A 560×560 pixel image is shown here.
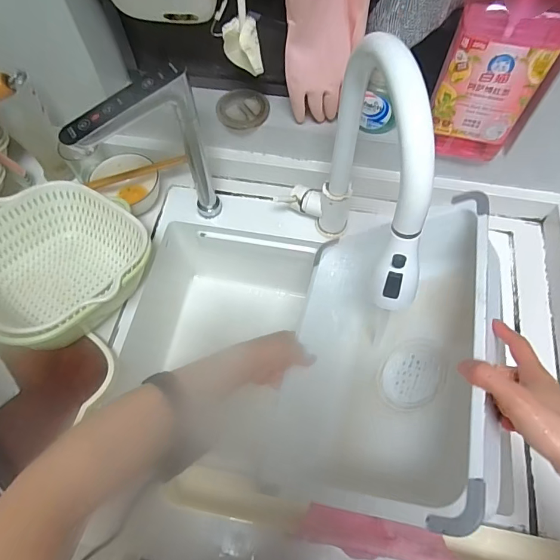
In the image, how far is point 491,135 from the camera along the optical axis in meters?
0.573

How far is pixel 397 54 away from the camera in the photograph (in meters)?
0.333

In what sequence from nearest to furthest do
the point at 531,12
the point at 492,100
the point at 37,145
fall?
the point at 531,12 < the point at 492,100 < the point at 37,145

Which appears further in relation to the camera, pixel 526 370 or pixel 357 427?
pixel 357 427

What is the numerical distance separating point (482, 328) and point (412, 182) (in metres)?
0.149

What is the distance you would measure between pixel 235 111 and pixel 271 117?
0.071 m

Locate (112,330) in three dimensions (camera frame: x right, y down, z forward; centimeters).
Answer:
(-25.4, 7.7, 63.2)

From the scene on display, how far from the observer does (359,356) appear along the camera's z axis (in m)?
0.570

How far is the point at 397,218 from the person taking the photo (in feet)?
1.231

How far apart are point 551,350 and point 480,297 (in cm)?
30.6

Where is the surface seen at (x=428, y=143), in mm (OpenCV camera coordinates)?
(118, -109, 332)

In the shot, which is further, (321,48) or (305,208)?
(305,208)

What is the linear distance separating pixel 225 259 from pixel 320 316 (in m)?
0.339

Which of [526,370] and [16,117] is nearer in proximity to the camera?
[526,370]

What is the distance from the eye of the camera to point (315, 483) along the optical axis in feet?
1.694

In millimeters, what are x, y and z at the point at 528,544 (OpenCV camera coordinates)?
(293, 313, 492)

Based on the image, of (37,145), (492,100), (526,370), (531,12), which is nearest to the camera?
(526,370)

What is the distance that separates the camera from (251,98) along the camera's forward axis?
0.660 metres

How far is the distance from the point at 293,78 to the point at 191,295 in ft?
1.530

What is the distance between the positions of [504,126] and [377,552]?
1.774 ft

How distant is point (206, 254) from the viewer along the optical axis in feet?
2.828

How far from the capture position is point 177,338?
0.827 meters

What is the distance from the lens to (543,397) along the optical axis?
0.324 meters
